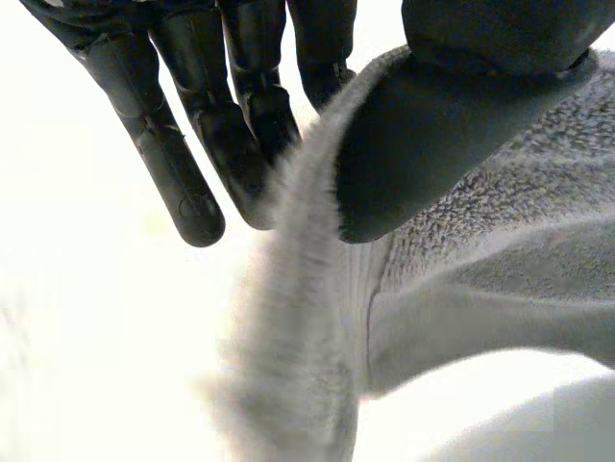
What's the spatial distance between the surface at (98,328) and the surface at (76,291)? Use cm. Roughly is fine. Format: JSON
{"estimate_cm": 6}
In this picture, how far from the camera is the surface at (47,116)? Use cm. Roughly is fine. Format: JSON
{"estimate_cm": 54}
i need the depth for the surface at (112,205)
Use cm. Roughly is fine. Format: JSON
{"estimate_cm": 54}
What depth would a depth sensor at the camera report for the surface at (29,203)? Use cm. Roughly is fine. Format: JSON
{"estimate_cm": 52}
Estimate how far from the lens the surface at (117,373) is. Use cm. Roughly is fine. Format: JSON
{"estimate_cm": 51}
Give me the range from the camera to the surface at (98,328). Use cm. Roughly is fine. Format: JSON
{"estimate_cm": 51}
